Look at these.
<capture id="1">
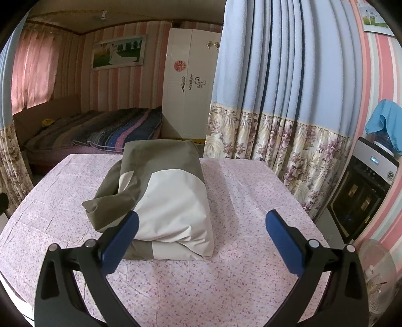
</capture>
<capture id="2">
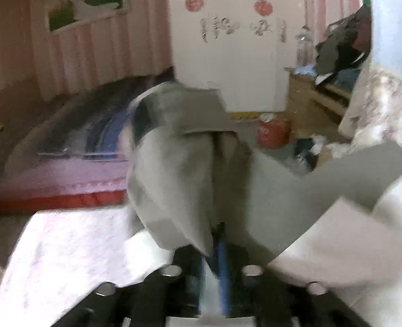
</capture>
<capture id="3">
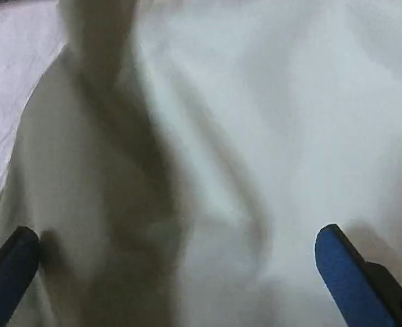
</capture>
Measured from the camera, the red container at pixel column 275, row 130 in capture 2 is 71.3 inches away.
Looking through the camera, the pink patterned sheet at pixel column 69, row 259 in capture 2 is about 9.7 inches away.
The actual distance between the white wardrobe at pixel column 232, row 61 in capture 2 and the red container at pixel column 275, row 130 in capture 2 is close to 37.8 inches.
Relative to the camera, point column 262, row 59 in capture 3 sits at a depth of 8.3 inches.
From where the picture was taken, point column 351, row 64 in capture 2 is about 41.2 inches away.
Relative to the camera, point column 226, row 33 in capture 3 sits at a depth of 8.9 inches.
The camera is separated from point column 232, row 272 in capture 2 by 3.1 inches.
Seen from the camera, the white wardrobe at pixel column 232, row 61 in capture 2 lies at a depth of 84.2 inches.
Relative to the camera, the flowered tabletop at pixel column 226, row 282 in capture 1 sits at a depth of 9.0 inches.
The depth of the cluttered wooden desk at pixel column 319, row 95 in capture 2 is 53.1 inches.
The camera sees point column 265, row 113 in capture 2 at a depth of 97.9 inches.
